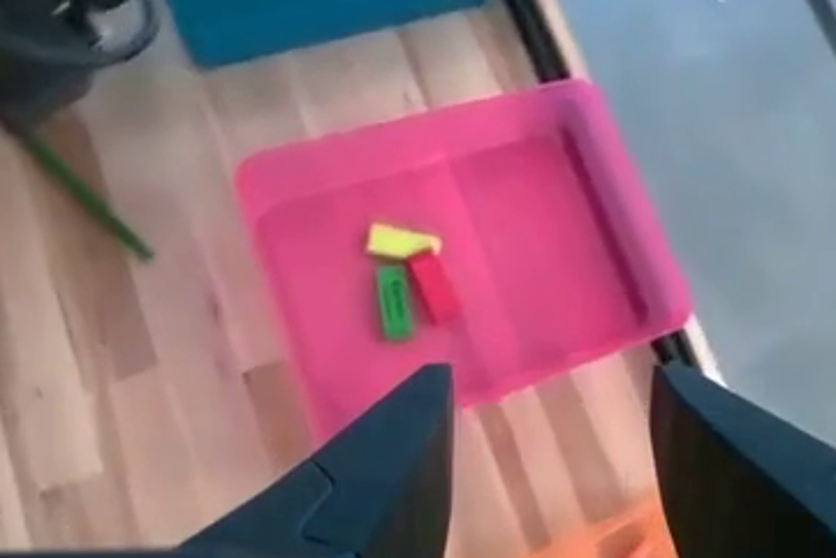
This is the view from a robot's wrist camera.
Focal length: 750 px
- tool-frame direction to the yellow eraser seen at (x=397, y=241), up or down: down
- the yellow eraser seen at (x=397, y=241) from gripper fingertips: 41.3 centimeters
